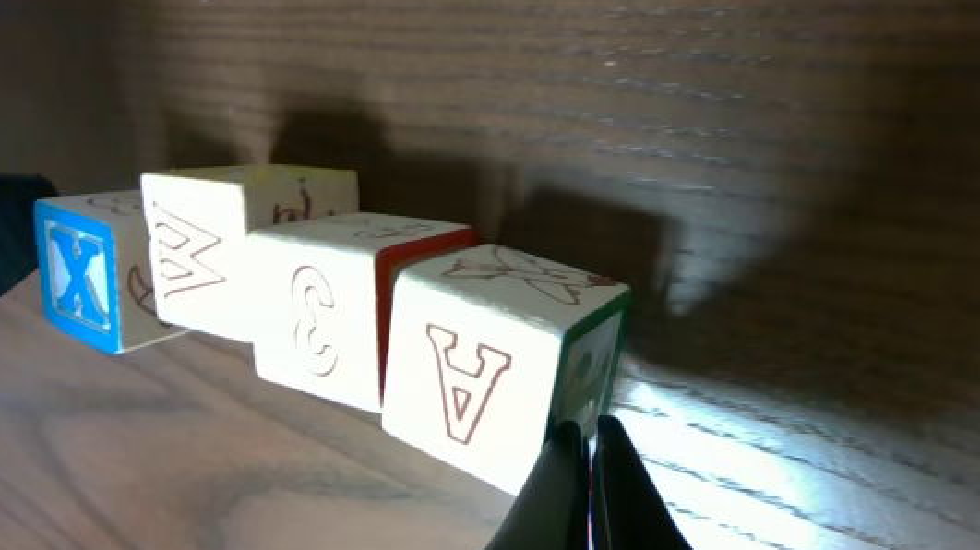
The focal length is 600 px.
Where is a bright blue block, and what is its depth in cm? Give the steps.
Position in the image: (76, 242)
Edges: (72, 213), (86, 341)
Span in pixels = sqrt((86 - 72)**2 + (341 - 213)**2) = 129 px
Actual span ~ 3.0 cm
Distance = focal length * actual span / span in pixels = 600 * 3.0 / 129 = 14.0 cm
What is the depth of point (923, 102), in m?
0.086
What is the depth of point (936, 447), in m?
0.094
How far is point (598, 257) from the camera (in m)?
0.113
